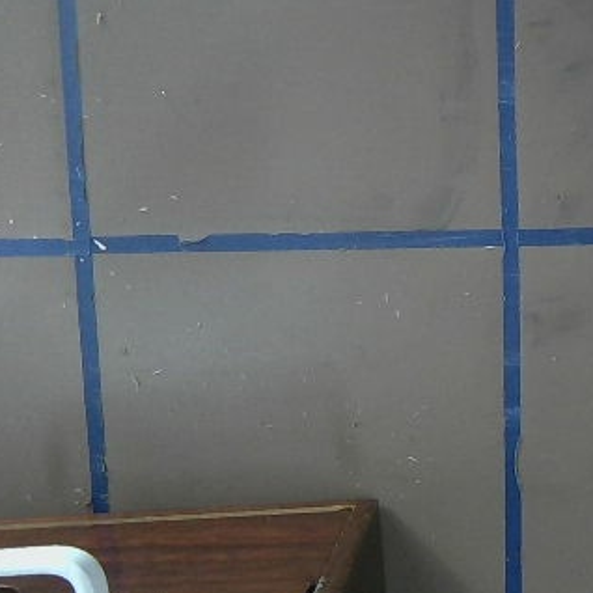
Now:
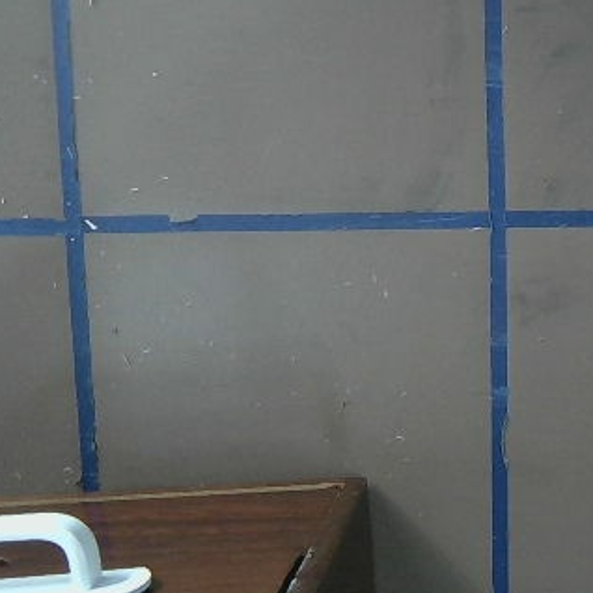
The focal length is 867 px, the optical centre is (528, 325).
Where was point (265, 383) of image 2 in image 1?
[276, 404]
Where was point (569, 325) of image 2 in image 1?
[583, 344]
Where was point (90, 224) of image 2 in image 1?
[99, 245]
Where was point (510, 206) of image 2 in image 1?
[523, 224]
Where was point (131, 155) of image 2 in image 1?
[140, 175]
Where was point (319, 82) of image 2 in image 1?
[330, 100]
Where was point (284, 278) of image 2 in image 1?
[294, 298]
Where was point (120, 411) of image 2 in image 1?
[130, 432]
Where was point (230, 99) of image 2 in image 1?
[239, 118]
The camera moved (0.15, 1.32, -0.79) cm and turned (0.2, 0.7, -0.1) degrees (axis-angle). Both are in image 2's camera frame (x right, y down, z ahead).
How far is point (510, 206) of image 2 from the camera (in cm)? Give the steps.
Match in image 1: (523, 224)
Lens distortion: small
Without the rotation = (523, 224) rotated by (-0.2, -0.7, 0.1) degrees = (513, 227)
Shift in y = 227 - 206 = 21 px
Pixels from centre = 227 - 325 = -98 px
Depth = (focal length * move down - pixels from centre * move ahead) / shift = (867 * 1.32 - (-98) * (-0.79)) / 21 = (1144.44 - 77.42) / 21 = 1067.02 / 21 = 50.8 cm
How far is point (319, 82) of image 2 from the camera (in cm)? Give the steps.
Match in image 1: (330, 100)
Lens distortion: small
Without the rotation = (330, 100) rotated by (-0.2, -0.7, 0.1) degrees = (319, 102)
Shift in y = 102 - 82 = 20 px
Pixels from centre = 102 - 325 = -223 px
Depth = (focal length * move down - pixels from centre * move ahead) / shift = (867 * 1.32 - (-223) * (-0.79)) / 20 = (1144.44 - 176.17) / 20 = 968.27 / 20 = 48.4 cm
